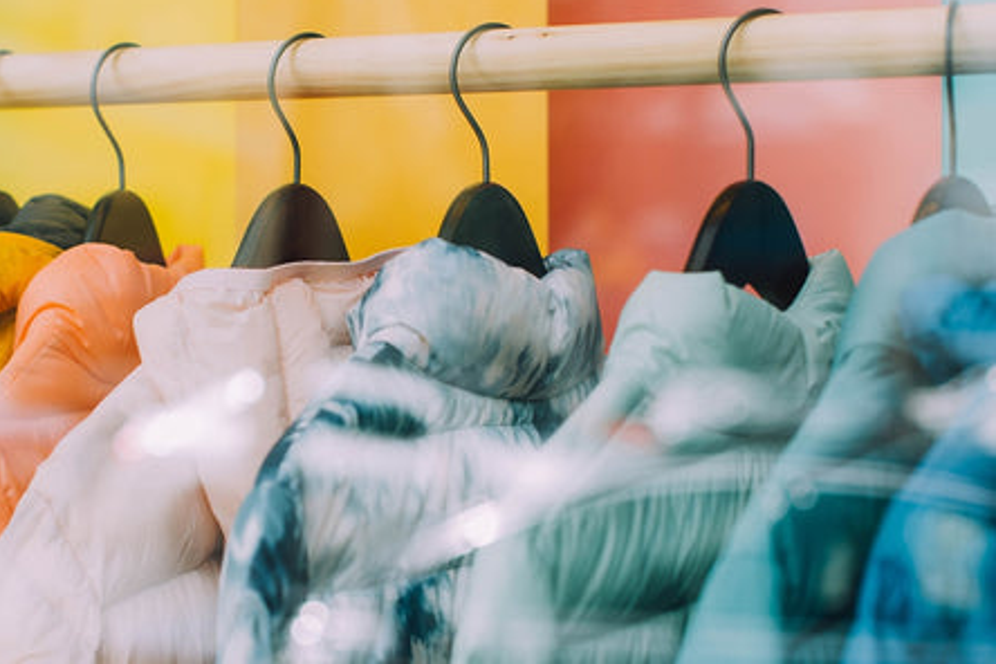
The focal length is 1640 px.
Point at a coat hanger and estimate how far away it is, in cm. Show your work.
Pixel: (750, 220)
Edges: (732, 23), (766, 299)
Apparent span = √((766 - 732)² + (299 - 23)²) = 278 px
True span ≈ 16.9 cm
Depth = focal length · true span / apparent span = 1640 · 16.9 / 278 = 99.7 cm
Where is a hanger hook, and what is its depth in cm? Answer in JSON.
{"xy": [950, 93], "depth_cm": 99.3}
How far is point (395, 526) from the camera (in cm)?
88.4
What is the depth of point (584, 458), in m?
0.87
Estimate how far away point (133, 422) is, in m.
0.99
